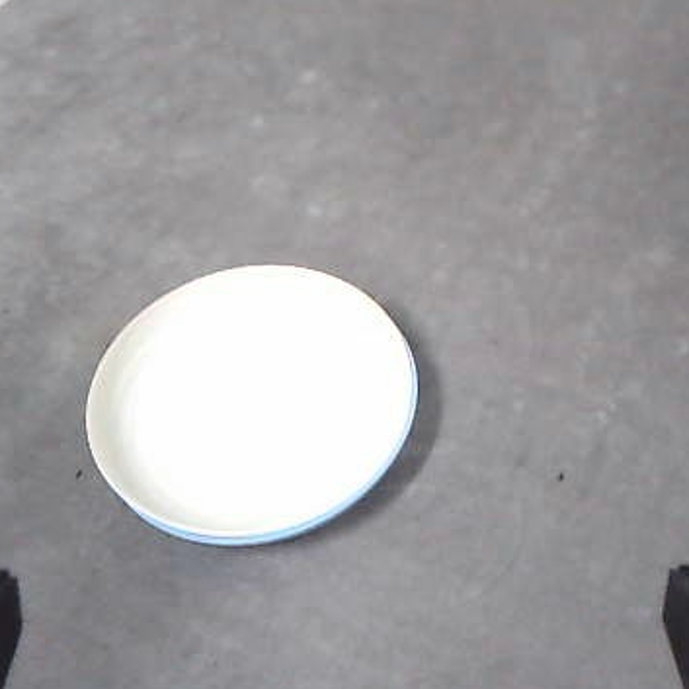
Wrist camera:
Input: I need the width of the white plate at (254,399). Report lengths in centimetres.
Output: 19.8 centimetres
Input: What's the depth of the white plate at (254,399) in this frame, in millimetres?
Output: 558 millimetres
